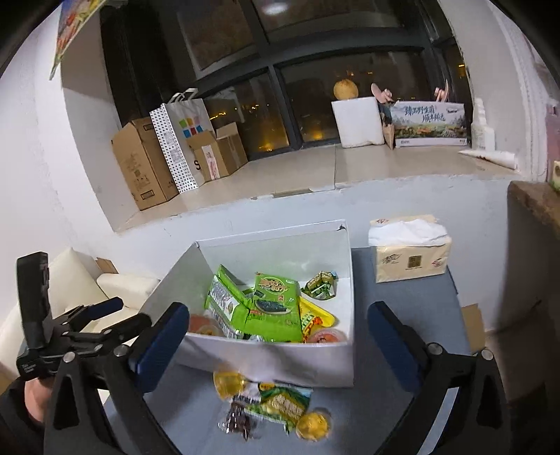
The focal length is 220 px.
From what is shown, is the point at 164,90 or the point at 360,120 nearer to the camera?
the point at 360,120

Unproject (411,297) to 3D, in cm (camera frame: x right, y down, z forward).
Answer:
(21.6, 8.8, 28.6)

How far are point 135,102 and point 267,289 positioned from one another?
4.163ft

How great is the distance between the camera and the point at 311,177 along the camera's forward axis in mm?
505

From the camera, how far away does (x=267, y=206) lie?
492 mm

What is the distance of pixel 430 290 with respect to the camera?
280 mm

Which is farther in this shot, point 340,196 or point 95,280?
point 95,280

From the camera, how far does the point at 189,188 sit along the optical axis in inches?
32.94

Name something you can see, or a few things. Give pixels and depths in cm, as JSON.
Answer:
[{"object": "beige tissue pack", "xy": [410, 256], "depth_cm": 28.7}, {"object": "green flat snack packet", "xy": [282, 403], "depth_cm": 18.7}, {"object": "yellow pouch", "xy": [315, 319], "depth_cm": 28.4}]

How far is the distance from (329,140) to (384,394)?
925 mm

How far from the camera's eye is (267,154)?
3.147 ft

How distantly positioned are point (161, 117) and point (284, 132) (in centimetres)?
54.4

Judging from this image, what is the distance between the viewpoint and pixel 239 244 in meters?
0.38

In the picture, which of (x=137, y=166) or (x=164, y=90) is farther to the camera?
(x=164, y=90)

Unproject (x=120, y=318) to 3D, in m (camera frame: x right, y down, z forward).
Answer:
(-0.805, 0.396, 0.847)

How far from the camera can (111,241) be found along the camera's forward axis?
0.80 metres

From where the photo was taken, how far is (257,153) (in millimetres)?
982

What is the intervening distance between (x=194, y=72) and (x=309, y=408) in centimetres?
139.1
